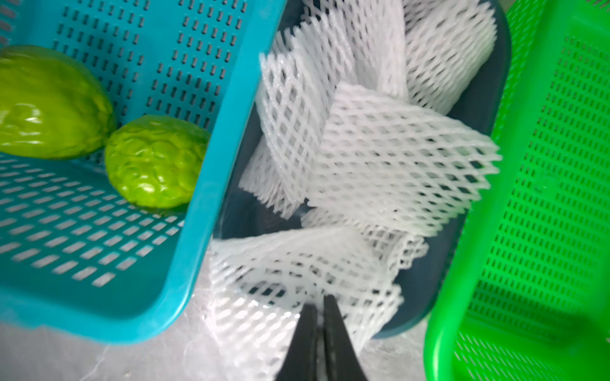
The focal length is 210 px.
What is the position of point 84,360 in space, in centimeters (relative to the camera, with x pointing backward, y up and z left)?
(-20.9, -15.8, 22.5)

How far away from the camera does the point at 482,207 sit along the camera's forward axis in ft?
0.391

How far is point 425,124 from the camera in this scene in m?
0.120

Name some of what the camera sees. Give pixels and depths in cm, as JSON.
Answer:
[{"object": "dark tub", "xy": [495, 98], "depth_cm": 14.0}]

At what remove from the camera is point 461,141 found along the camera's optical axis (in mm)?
117

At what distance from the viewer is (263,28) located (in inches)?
3.92

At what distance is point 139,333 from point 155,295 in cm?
1.6

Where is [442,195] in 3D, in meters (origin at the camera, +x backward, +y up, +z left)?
(-0.131, -0.006, -0.078)

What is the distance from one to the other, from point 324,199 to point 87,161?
223mm

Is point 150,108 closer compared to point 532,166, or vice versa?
point 150,108

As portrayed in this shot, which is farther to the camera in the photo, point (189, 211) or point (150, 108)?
point (150, 108)

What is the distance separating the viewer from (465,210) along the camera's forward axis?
0.445 feet

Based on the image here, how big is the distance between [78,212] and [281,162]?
0.148 meters

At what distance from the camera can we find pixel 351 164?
13.4 centimetres

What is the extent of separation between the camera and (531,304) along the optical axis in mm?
225

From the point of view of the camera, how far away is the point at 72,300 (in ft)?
0.337

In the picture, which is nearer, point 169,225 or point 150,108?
point 169,225

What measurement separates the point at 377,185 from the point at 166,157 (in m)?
0.139
